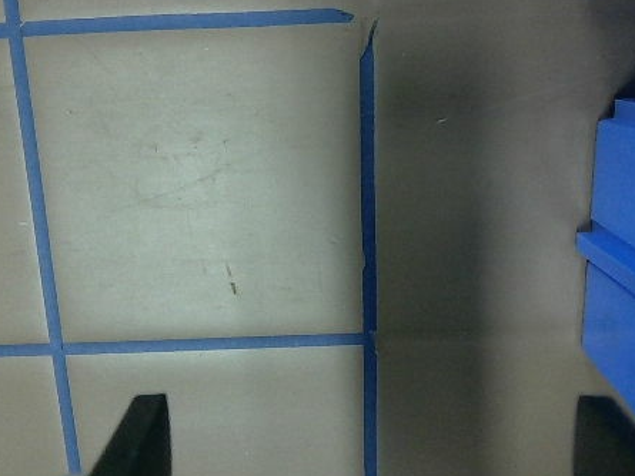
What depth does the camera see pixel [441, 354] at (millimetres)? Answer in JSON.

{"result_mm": 486}

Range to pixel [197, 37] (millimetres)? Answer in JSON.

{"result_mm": 420}

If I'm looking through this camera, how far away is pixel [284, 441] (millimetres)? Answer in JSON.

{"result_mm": 506}

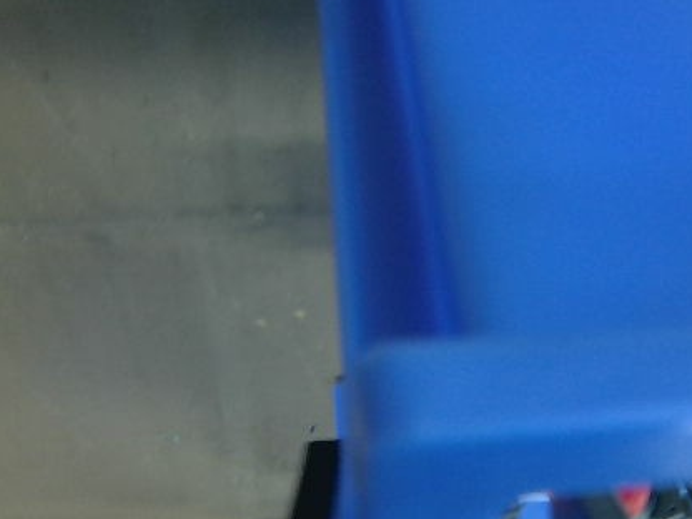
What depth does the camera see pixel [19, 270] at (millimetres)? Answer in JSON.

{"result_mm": 253}

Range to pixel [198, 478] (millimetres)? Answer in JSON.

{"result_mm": 370}

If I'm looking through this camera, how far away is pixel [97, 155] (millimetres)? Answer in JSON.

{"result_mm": 221}

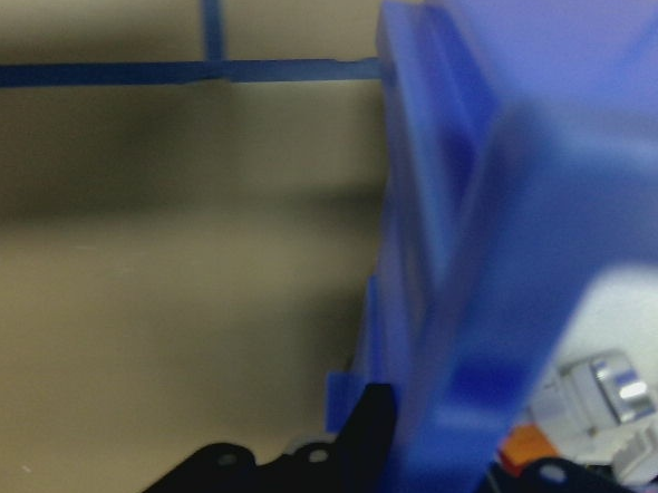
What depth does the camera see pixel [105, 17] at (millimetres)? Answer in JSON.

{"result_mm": 215}

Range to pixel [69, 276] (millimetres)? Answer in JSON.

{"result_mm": 254}

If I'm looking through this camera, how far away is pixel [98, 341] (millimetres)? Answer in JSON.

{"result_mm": 268}

